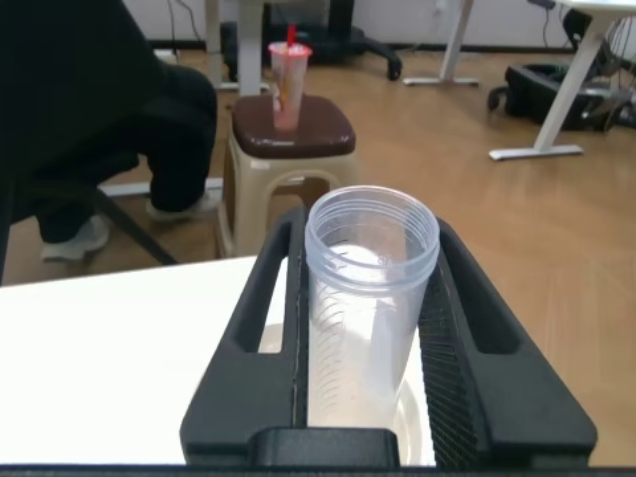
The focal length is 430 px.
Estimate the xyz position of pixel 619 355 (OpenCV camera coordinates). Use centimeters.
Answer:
(85.3, 33.2, 118.3)

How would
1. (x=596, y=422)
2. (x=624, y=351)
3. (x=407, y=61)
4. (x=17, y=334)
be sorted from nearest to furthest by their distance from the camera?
(x=17, y=334) → (x=596, y=422) → (x=624, y=351) → (x=407, y=61)

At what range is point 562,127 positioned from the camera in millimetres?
2339

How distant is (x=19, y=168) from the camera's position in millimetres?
631

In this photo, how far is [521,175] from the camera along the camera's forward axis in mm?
1906

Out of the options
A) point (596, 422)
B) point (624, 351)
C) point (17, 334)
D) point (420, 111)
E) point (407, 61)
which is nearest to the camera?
point (17, 334)

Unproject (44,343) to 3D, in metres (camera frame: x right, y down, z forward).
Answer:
(-0.153, 0.059, 0.241)

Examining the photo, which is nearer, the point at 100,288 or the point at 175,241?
the point at 100,288

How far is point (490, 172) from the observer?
6.194 feet

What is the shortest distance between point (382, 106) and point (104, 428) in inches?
90.66

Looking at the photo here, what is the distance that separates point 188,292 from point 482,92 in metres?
2.801

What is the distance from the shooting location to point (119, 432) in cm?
20.9

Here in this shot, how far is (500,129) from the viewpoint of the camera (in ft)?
7.449

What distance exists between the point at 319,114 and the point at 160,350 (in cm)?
91.7

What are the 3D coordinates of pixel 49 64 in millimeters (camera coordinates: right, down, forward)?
(-379, -246, 612)

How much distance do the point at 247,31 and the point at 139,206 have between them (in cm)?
65.5

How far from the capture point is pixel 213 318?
26.7cm

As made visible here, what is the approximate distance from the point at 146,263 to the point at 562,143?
2096 millimetres

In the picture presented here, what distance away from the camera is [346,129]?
1.044m

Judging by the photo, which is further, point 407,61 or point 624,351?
point 407,61

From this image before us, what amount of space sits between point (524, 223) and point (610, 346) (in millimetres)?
563

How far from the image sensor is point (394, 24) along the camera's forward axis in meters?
3.029

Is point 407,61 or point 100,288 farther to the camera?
point 407,61
